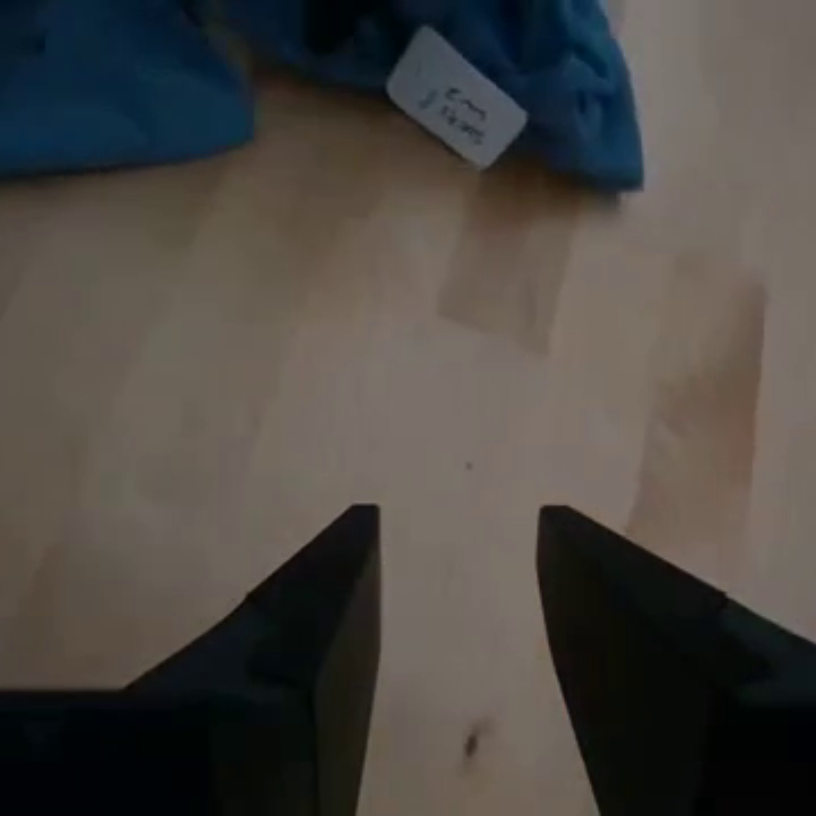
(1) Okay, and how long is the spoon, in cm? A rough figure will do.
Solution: I don't see any spoon in this image.
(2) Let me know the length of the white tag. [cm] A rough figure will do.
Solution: 5 cm.
